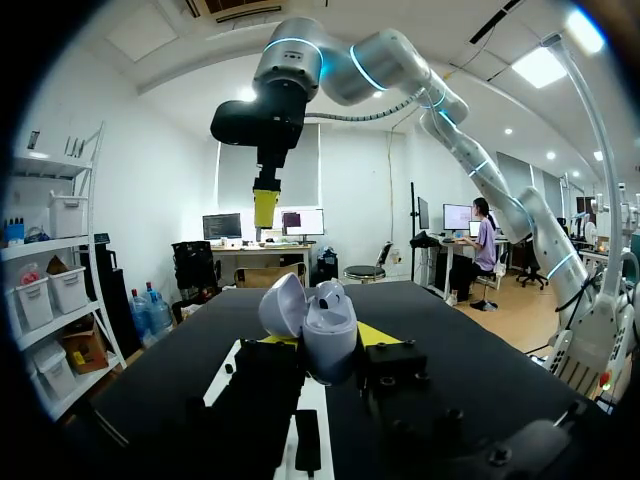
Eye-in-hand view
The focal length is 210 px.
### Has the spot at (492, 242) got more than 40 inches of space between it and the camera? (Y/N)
Y.

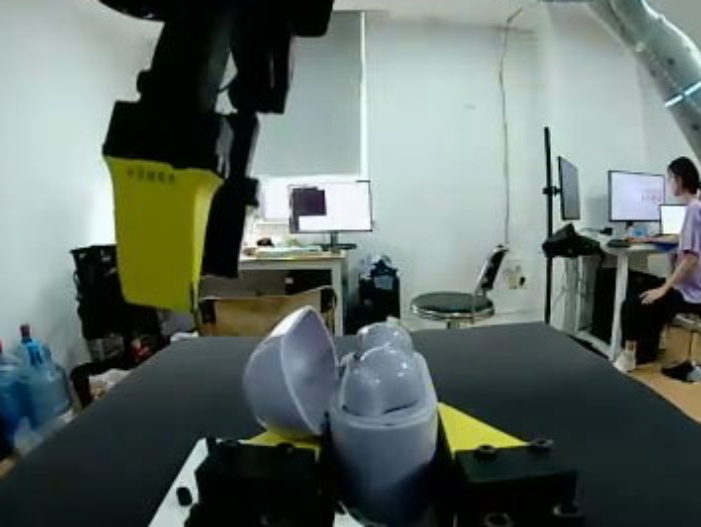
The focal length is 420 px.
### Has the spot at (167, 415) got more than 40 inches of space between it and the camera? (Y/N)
N.

